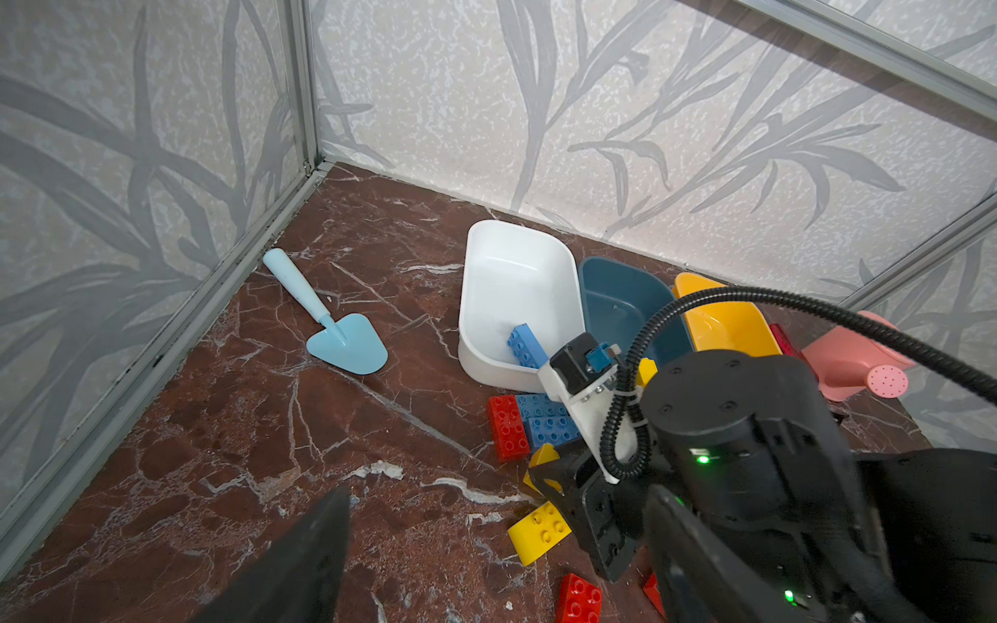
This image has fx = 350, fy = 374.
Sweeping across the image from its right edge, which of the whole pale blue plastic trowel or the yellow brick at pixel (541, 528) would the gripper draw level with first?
the yellow brick
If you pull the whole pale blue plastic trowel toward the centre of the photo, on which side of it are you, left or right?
right
